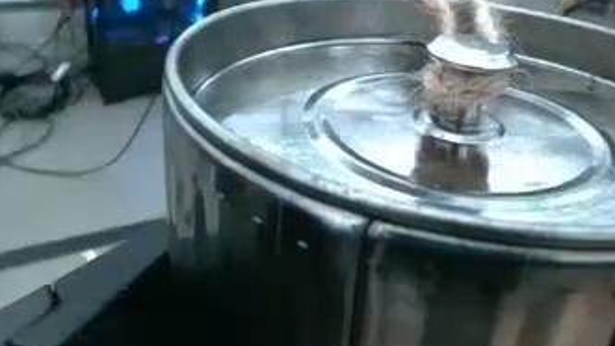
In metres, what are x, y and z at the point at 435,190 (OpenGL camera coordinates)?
(0.017, -0.002, -0.080)

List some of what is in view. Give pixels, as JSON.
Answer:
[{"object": "silvery holder", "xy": [476, 216]}]

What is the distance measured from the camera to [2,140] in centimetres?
214.1

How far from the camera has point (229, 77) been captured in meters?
0.100

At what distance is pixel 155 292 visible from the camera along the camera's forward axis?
0.281ft

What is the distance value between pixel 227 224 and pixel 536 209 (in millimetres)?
40

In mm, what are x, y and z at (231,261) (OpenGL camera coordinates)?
(-8, -10, -71)

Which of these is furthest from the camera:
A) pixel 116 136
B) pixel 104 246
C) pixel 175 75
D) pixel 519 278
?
pixel 116 136

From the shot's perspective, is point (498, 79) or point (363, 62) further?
point (363, 62)

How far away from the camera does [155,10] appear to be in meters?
2.308

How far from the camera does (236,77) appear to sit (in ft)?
0.331

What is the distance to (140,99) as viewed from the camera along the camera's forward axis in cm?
243.5

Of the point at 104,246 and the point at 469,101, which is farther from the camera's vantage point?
the point at 104,246

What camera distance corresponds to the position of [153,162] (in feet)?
6.889

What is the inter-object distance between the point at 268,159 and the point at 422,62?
2.33 inches

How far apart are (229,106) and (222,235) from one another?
30 millimetres

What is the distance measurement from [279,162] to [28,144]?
227.2 cm

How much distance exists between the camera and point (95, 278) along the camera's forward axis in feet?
0.267
